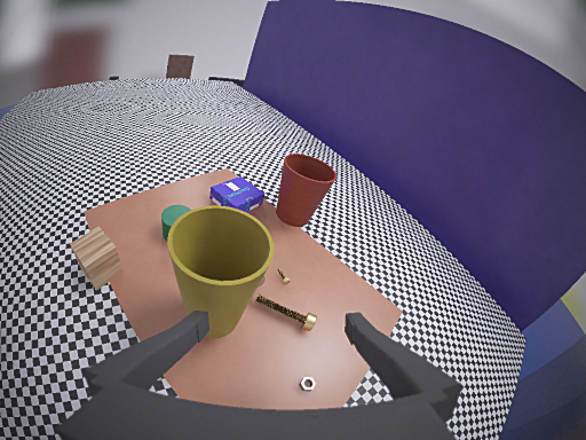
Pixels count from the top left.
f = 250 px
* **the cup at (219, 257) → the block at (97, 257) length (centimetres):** 12.5
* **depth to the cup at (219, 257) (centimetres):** 21.4
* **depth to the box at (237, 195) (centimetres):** 35.5
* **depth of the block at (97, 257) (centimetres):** 18.4
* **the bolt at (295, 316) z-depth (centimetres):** 24.3
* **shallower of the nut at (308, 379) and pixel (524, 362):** nut at (308, 379)
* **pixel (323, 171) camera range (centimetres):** 37.3
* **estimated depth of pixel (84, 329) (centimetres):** 16.0
